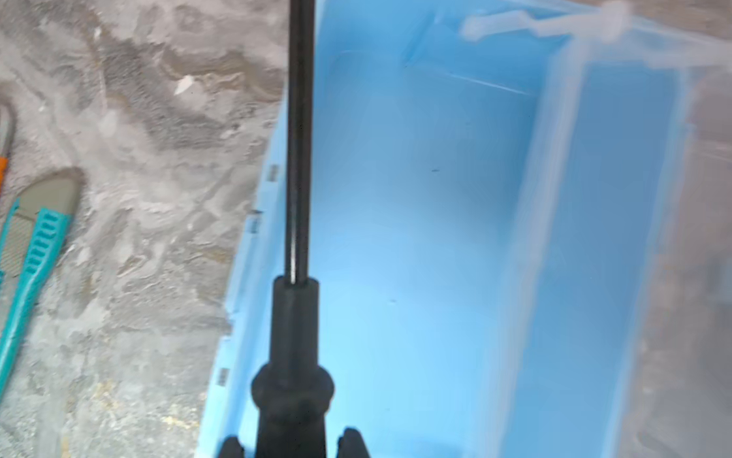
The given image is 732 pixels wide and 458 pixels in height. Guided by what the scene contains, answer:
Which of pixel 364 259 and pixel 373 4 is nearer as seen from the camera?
pixel 373 4

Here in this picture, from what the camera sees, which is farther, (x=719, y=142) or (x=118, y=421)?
(x=719, y=142)

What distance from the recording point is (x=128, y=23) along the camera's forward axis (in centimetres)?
23.7

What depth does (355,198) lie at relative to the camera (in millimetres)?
250

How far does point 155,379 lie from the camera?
23.5cm

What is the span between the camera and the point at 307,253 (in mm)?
82

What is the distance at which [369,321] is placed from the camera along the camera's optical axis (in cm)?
25.0

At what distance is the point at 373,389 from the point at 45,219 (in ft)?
0.67

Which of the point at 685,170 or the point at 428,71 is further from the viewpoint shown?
the point at 685,170

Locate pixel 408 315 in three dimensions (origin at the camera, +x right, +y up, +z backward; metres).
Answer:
(0.020, -0.044, -0.253)

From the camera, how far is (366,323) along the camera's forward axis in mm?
249

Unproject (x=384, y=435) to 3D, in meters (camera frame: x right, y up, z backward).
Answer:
(0.007, -0.105, -0.250)

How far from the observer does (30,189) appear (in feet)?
0.71

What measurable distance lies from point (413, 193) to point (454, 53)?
0.07 meters

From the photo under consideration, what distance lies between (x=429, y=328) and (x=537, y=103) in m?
0.13

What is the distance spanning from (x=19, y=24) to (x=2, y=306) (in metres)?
0.16

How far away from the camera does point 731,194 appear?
0.28 metres
